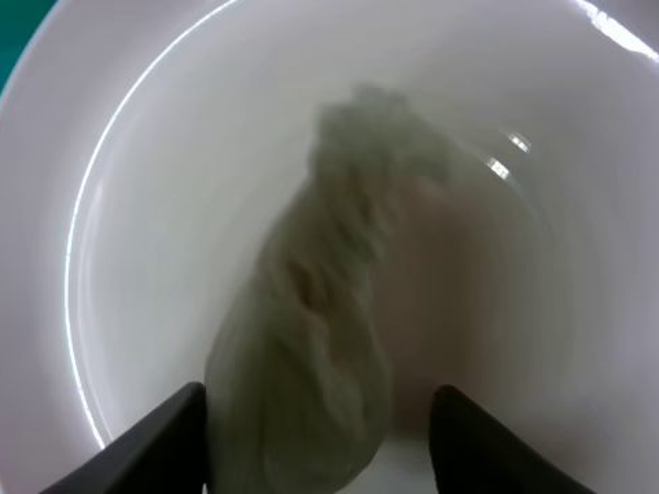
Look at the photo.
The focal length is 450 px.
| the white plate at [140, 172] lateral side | left |
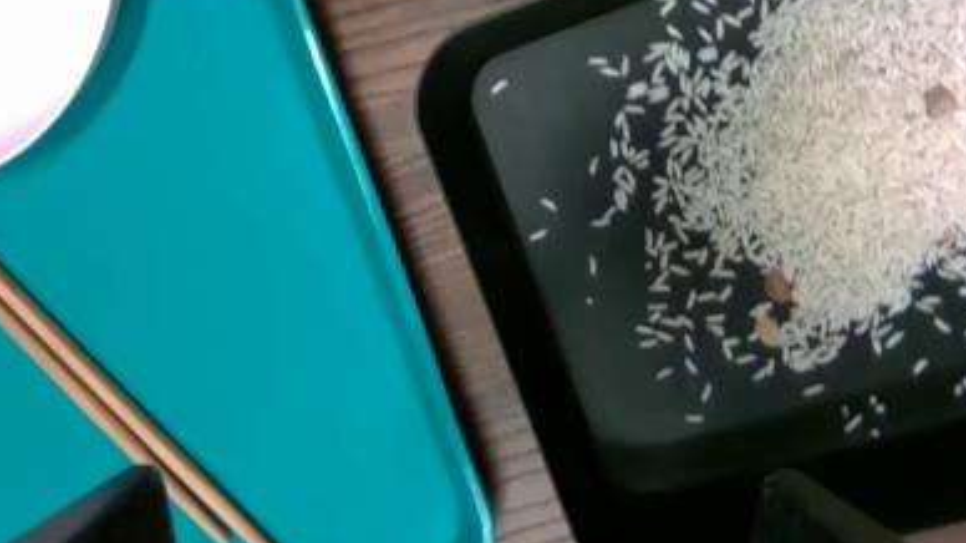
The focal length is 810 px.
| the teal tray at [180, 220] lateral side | left |
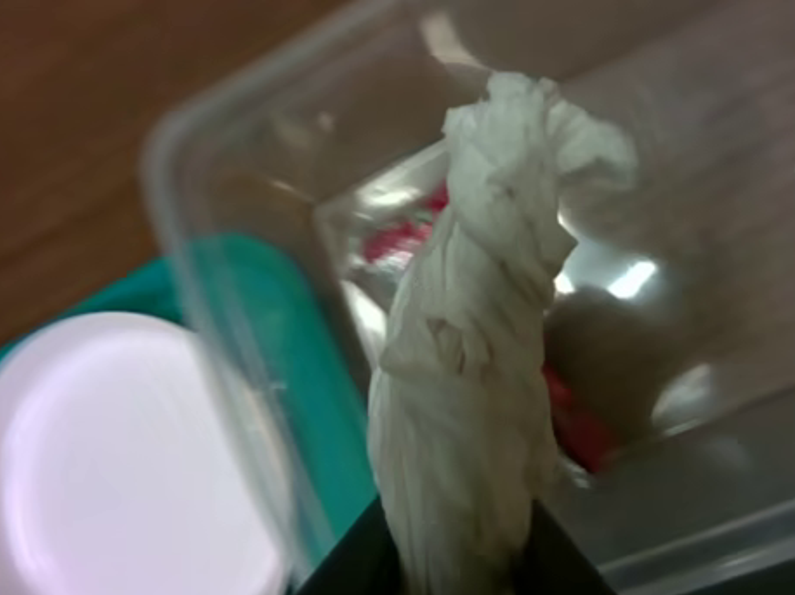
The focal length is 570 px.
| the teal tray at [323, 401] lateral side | left |
